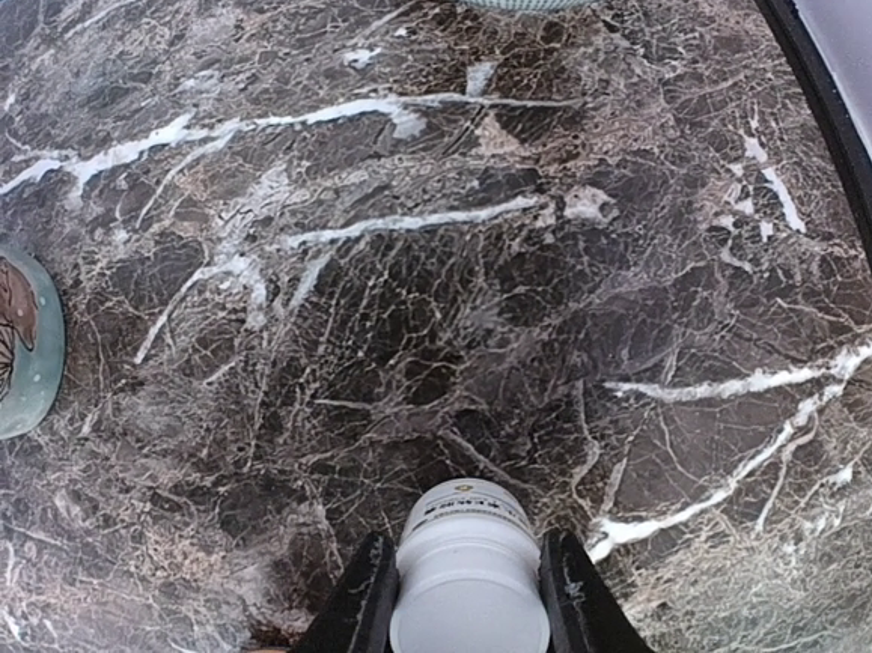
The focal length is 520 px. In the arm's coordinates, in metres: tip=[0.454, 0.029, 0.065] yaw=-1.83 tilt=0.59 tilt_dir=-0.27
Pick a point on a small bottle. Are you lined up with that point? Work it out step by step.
Small bottle: at (470, 599)
Where the gripper would land: (470, 554)
Gap right in the picture ≈ 0.000 m
Gap up in the picture ≈ -0.003 m
Picture right, in the arm's axes = (cos(yaw), sin(yaw)) = (cos(-1.83), sin(-1.83)) = (-0.256, -0.967)
Picture up, in the arm's axes = (-sin(yaw), cos(yaw)) = (0.967, -0.256)
Move = gap right · picture right + gap up · picture up = 0.000 · (-0.256, -0.967) + (-0.003) · (0.967, -0.256) = (-0.003, 0.001) m
New position = tip + move = (0.454, 0.029) + (-0.003, 0.001) = (0.451, 0.030) m
Length of the move = √((-0.003)² + 0.001²) = 0.003 m
Lined up (within 0.02 m)? 0.003 < 0.02, so yes
